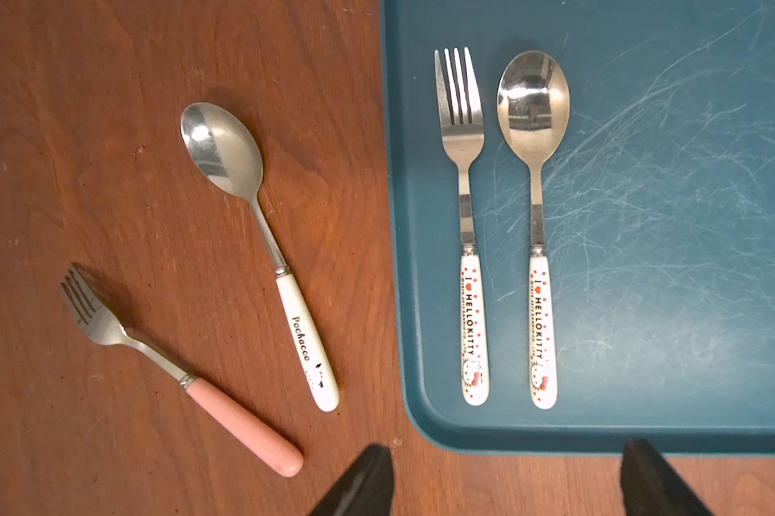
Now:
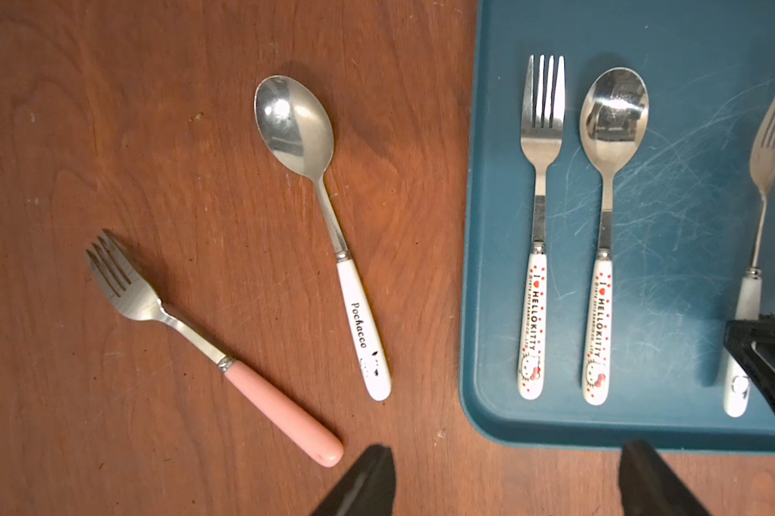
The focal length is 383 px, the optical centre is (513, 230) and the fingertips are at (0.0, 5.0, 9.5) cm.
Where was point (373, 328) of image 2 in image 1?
[317, 340]
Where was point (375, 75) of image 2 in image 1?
[295, 90]
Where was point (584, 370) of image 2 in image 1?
[530, 373]
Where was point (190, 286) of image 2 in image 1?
[151, 309]
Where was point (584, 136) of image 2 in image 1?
[504, 128]
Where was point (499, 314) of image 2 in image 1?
[439, 320]
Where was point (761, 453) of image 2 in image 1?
[742, 454]
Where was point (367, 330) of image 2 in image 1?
[310, 343]
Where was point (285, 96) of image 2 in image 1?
[202, 121]
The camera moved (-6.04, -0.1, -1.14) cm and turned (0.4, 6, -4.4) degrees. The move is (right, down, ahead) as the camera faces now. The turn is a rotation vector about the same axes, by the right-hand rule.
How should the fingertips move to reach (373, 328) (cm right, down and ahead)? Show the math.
Match in image 1: (317, 340)
Lens distortion: small
With the camera's turn undone = (317, 340) rotated by (-0.4, -6, 4.4) degrees = (254, 332)
Disparity in x = 254 - 373 = -119 px
Pixels from centre = 254 - 513 = -259 px
Depth = (focal length * move right - pixels from centre * move ahead) / disparity = (383 * (-6.04) - (-259) * (-1.14)) / (-119) = (-2313.32 - 295.26) / (-119) = -2608.58 / (-119) = 21.9 cm
Right of the camera: about -8.0 cm
Down from the camera: about 5.2 cm
Offset = (right, down, depth) - fingertips = (-8.0, 5.2, 21.9) - (0.0, 5.0, 9.5) = (-8.0, 0.2, 12.4) cm
Between the fingers? no
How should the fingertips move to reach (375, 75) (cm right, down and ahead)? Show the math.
Match in image 1: (295, 90)
Lens distortion: small
With the camera's turn undone = (295, 90) rotated by (-0.4, -6, 4.4) degrees = (252, 65)
Disparity in x = 252 - 375 = -123 px
Pixels from centre = 252 - 513 = -261 px
Depth = (focal length * move right - pixels from centre * move ahead) / disparity = (383 * (-6.04) - (-261) * (-1.14)) / (-123) = (-2313.32 - 297.54) / (-123) = -2610.86 / (-123) = 21.2 cm
Right of the camera: about -7.7 cm
Down from the camera: about -8.1 cm
Offset = (right, down, depth) - fingertips = (-7.7, -8.1, 21.2) - (0.0, 5.0, 9.5) = (-7.7, -13.1, 11.7) cm
Between the fingers? no
